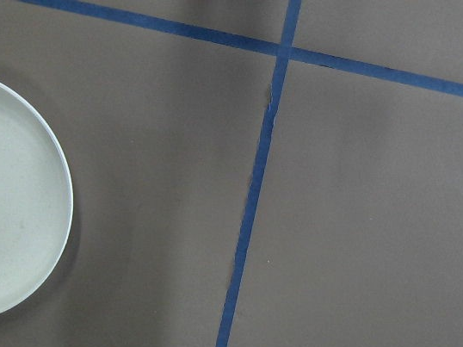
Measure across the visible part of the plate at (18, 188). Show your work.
Physical size ~ 17.0 cm
Edges: (18, 95), (18, 303)
Apparent size = 303 - 95 = 208 px
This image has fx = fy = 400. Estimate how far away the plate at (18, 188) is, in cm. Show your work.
Distance = focal length * physical size / apparent size = 400 * 17.0 / 208 = 32.7 cm
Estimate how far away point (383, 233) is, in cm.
34.6
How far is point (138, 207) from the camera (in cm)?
34.2
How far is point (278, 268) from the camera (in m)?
0.348
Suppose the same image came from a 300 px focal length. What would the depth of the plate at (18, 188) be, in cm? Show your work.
Distance = focal length * physical size / apparent size = 300 * 17.0 / 208 = 24.5 cm
